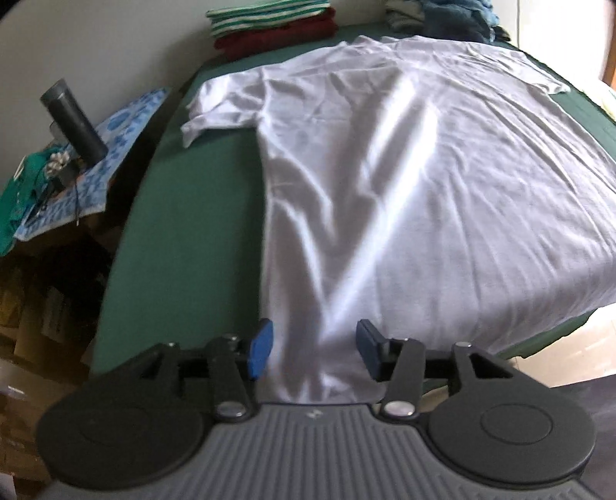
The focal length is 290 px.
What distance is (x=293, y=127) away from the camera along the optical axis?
0.977ft

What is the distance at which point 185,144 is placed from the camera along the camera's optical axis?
0.326 meters

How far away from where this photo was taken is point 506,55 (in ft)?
1.282

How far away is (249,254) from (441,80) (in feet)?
1.087

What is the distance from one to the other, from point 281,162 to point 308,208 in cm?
6.5

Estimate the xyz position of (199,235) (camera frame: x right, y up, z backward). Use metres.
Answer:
(-0.103, 0.020, -0.235)

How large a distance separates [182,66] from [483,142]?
785 millimetres

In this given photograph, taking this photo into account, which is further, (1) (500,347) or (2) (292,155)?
(2) (292,155)

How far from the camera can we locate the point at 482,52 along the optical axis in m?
0.386

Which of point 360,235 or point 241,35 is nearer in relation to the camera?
point 360,235

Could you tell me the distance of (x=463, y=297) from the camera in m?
0.164

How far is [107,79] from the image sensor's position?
556 millimetres

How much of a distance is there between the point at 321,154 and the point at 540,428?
265 mm

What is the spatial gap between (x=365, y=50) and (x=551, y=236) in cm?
42.5

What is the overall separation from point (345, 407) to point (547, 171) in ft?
0.927

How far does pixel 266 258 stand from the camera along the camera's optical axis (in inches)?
7.95

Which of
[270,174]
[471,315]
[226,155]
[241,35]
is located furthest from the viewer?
[241,35]

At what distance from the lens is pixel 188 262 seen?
0.220 metres

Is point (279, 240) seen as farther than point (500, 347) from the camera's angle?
Yes

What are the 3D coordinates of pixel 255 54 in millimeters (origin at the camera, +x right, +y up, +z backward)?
(-145, 458, -523)

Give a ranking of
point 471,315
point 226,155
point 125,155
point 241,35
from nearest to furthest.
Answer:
point 471,315 < point 226,155 < point 125,155 < point 241,35

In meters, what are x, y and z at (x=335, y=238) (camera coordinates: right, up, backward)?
(0.011, 0.014, -0.200)

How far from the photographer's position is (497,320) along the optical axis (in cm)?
15.5
